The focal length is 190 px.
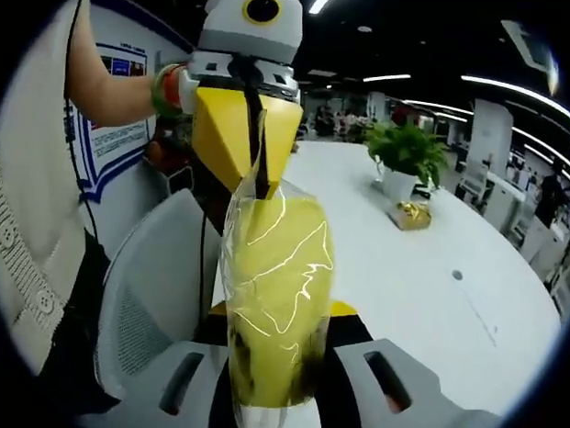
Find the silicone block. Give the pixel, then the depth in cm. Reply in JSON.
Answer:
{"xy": [277, 298], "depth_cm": 6.1}

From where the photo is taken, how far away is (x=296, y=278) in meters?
0.064

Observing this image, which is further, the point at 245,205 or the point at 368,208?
the point at 368,208

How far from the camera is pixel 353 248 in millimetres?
466

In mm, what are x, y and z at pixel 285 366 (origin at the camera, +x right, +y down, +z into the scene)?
(0, 55, 53)

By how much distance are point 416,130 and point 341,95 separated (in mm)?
5282

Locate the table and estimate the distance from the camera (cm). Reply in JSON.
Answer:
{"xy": [401, 270], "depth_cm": 39.1}

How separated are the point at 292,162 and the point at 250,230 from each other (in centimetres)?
109.3

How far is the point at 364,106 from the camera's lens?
15.014 feet

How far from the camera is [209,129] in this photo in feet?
0.223

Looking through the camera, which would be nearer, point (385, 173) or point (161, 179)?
point (385, 173)

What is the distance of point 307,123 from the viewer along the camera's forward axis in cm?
499.7

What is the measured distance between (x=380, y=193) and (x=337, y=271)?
51.9cm

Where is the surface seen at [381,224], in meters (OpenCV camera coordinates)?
(0.304, 0.034, 0.560)

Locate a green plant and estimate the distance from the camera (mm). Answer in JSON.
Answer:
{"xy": [406, 149], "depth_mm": 563}

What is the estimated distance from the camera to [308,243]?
0.228 feet

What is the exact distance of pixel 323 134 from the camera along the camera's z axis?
195.34 inches

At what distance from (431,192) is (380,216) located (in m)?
0.511

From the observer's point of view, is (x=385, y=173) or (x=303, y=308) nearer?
(x=303, y=308)

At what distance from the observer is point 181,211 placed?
0.378 metres
